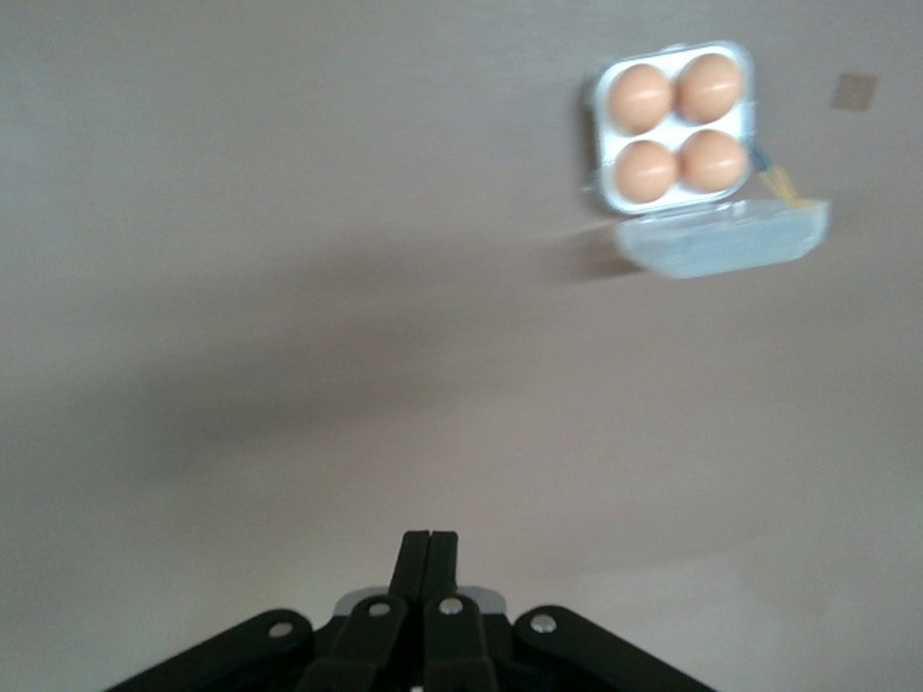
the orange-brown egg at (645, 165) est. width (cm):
4.0
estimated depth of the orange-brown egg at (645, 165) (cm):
37.0
